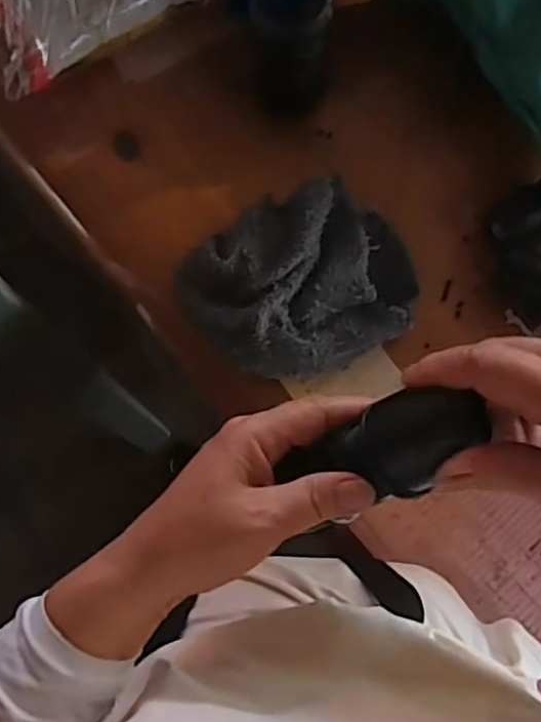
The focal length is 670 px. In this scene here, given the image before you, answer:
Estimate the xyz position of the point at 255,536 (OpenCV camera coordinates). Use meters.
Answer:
(-0.006, 0.079, 0.296)

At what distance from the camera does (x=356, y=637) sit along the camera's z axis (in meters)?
0.328

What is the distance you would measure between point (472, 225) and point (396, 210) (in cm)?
7.2

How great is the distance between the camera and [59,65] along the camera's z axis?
2.001 ft

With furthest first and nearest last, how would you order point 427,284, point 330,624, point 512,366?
point 427,284
point 330,624
point 512,366

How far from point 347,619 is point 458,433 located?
0.397 feet

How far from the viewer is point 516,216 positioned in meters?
0.576

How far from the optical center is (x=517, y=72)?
56.4cm

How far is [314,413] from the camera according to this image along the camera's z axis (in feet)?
1.039

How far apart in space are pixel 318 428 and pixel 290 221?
28.5cm

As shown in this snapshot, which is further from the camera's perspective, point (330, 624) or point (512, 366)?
point (330, 624)

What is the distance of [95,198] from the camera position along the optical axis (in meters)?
0.619

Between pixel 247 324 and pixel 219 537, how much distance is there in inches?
10.88

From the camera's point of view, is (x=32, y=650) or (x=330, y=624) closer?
(x=32, y=650)

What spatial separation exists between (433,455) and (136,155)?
466mm

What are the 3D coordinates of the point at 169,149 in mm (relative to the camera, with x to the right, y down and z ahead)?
(-93, -196, 629)

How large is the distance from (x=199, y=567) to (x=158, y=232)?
390 millimetres

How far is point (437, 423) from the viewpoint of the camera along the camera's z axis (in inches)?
11.19

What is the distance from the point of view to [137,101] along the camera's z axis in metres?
0.657

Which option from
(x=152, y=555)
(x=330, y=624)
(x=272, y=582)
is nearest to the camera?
(x=152, y=555)

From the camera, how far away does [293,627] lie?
345mm

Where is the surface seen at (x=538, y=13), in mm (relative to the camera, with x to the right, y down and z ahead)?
(229, -295, 568)

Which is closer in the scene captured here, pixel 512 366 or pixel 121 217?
pixel 512 366
